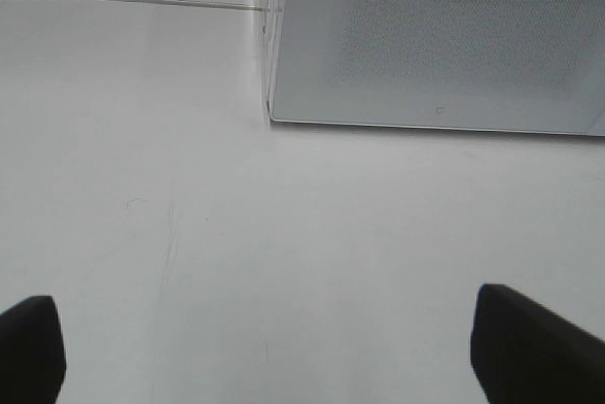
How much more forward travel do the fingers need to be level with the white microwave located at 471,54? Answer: ~391 mm
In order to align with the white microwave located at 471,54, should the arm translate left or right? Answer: Right
